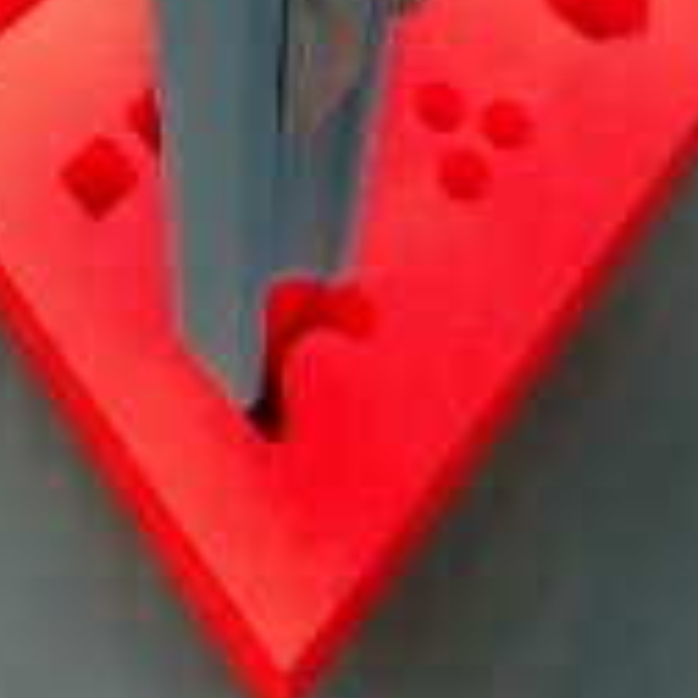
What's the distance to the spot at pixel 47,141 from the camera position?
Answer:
The spot at pixel 47,141 is at a depth of 9.6in.
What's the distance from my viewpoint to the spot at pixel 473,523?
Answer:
The camera sees the spot at pixel 473,523 at a depth of 10.6in.
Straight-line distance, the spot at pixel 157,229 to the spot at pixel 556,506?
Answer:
distance from the spot at pixel 157,229 to the spot at pixel 556,506 is roughly 5.3in
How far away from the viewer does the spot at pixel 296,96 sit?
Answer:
The spot at pixel 296,96 appears at a camera distance of 5.3in.
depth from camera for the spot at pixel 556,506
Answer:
From the viewpoint of this photo, the spot at pixel 556,506 is 10.8in away.
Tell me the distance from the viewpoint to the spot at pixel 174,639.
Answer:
The spot at pixel 174,639 is at a depth of 9.7in.
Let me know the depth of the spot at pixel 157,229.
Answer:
In this image, the depth of the spot at pixel 157,229 is roughly 9.3in.
